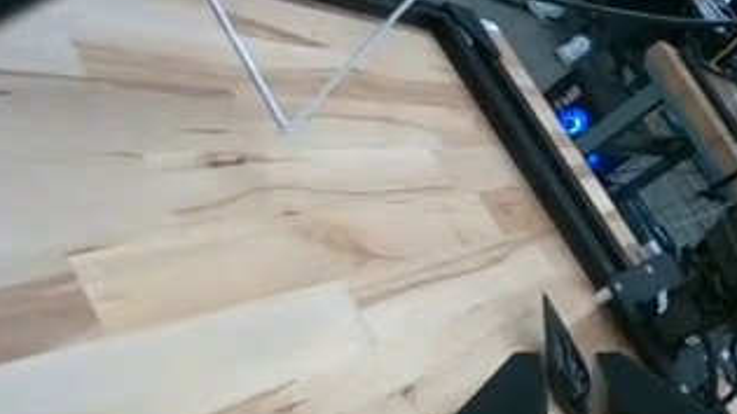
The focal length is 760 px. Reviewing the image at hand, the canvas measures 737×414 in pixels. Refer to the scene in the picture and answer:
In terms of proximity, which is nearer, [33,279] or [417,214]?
[33,279]

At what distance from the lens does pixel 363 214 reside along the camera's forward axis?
0.50 m

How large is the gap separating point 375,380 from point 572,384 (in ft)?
0.60

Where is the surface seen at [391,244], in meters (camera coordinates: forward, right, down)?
(0.498, 0.017, 0.025)

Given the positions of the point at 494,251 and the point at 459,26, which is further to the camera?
the point at 459,26

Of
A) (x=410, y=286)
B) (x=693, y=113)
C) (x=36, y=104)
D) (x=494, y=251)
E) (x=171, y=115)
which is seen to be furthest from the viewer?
(x=693, y=113)

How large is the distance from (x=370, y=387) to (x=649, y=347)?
0.35m

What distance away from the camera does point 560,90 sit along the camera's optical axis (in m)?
2.69

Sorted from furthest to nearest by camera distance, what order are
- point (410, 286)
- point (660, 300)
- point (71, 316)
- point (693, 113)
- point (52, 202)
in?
point (693, 113) > point (660, 300) > point (410, 286) > point (52, 202) > point (71, 316)

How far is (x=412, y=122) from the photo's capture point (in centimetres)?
62.1

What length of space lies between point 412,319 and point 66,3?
0.25m

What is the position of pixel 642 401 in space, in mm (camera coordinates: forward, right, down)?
(82, 31, 22)

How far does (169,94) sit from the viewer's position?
44.0 centimetres

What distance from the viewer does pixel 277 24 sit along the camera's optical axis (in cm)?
56.6

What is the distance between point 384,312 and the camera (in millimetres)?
451

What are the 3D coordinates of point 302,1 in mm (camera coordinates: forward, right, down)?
(616, -47, -158)

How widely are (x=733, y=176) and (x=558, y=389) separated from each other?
1.42 m

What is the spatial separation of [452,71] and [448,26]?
49mm

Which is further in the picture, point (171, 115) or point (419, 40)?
point (419, 40)

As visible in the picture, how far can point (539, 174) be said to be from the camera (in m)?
0.72

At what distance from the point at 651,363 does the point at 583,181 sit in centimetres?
25.5

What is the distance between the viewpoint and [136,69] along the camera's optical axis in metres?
0.43

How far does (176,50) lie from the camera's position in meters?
0.47
